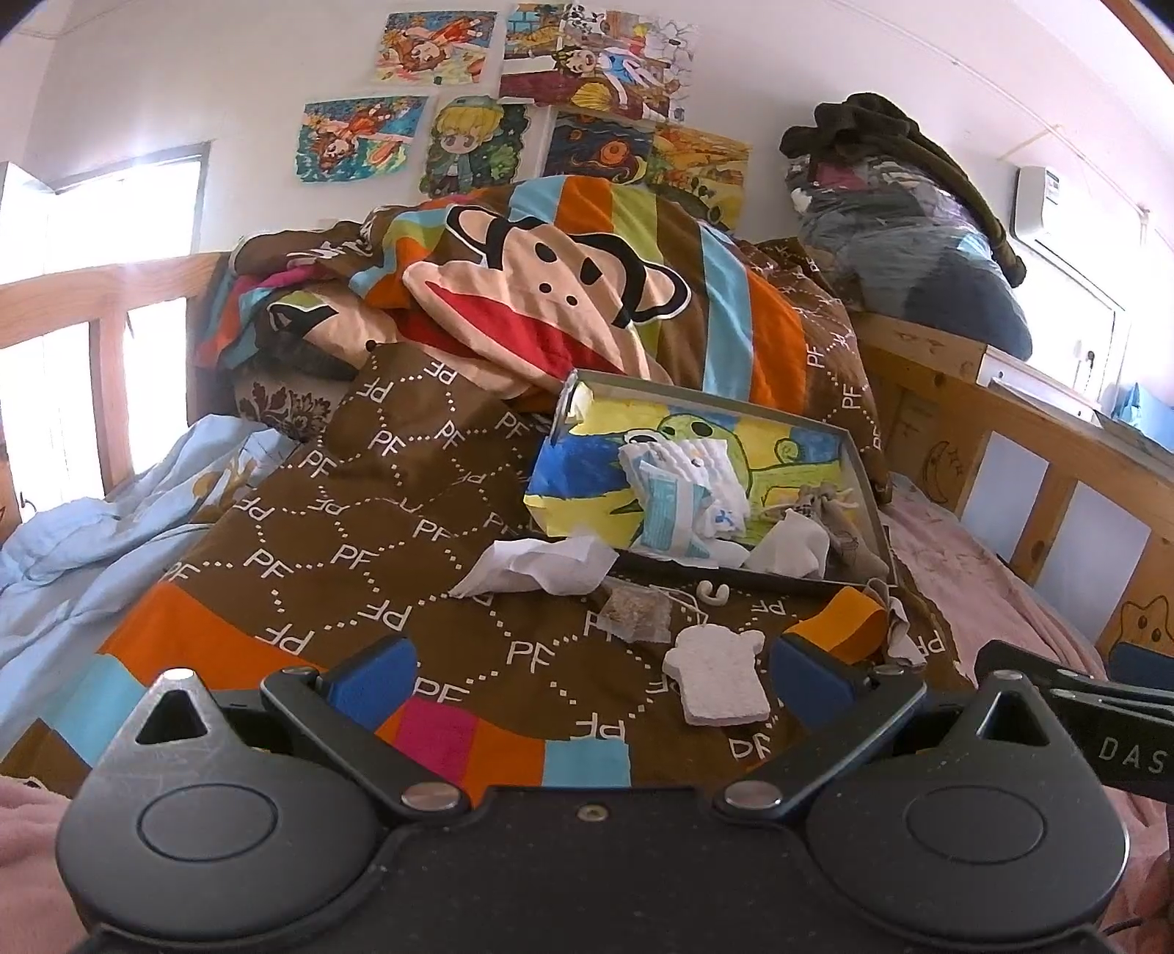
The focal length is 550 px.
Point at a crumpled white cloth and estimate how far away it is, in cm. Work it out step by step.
Pixel: (538, 566)
Opposite edges: (470, 570), (613, 564)
Size in pixels = √((613 − 470)² + (570 − 564)²) = 143 px
Actual size ≈ 10.8 cm
Distance from the camera = focal length × actual size ÷ size in pixels = 550 × 10.8 ÷ 143 = 41.5 cm
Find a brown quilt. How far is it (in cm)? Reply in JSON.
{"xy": [409, 514], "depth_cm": 46.9}
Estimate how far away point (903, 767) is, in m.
0.06
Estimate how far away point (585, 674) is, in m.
0.35
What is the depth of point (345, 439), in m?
0.51
